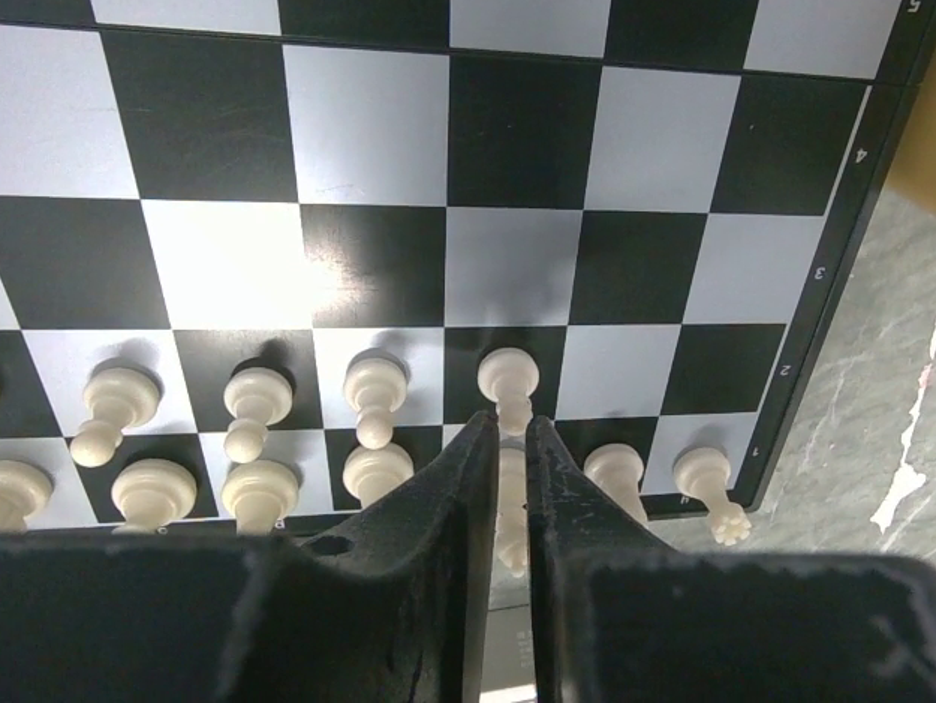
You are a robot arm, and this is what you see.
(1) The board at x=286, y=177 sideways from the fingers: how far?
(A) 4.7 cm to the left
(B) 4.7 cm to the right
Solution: A
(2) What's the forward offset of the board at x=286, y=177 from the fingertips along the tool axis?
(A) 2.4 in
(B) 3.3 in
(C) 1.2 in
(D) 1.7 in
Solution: C
